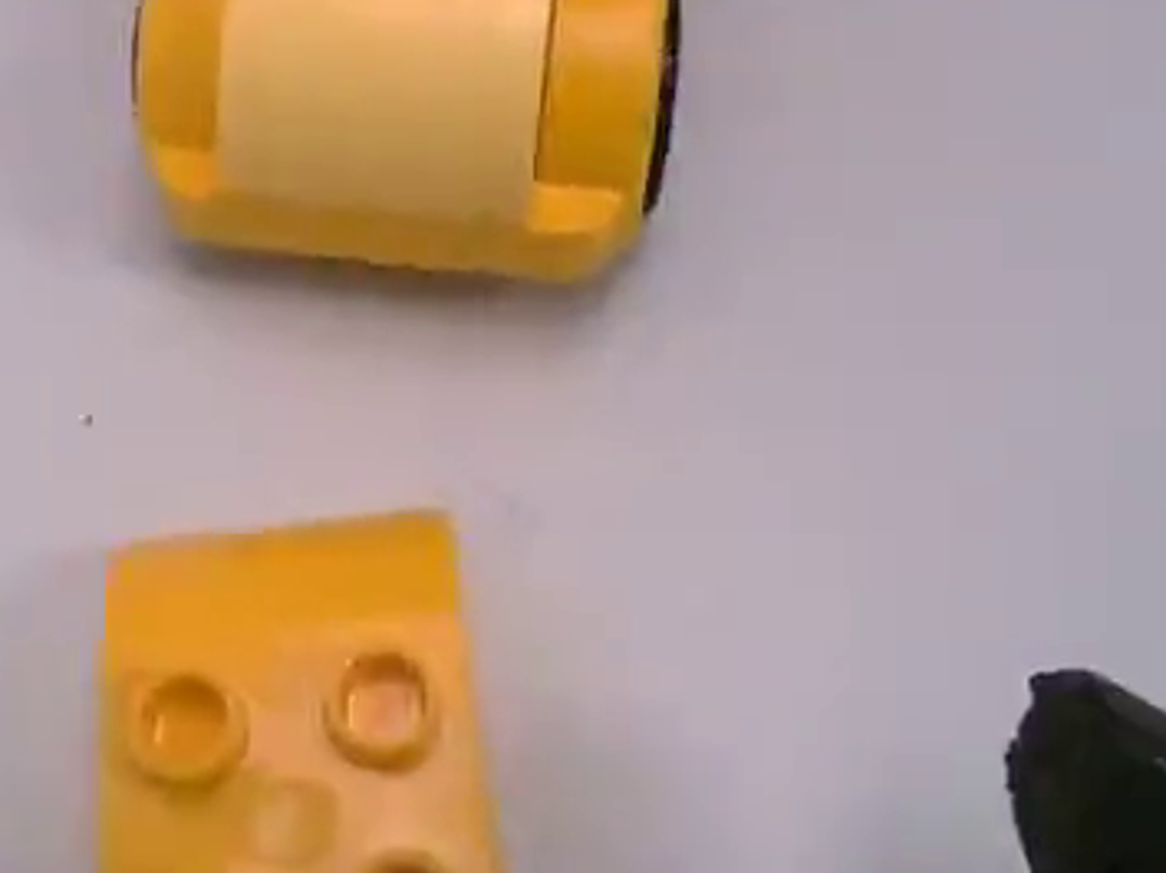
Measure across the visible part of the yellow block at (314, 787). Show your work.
Physical size: about 3.1 cm
Opposite edges: (100, 787), (485, 787)
Apparent size = 485 - 100 = 385 px
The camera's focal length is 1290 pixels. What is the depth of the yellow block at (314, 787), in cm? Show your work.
Distance from the camera = focal length * physical size / apparent size = 1290 * 3.1 / 385 = 10.4 cm
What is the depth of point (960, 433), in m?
0.14
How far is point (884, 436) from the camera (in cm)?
14.2
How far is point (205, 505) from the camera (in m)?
0.14
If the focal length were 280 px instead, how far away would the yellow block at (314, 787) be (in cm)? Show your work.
Distance from the camera = focal length * physical size / apparent size = 280 * 3.1 / 385 = 2.3 cm
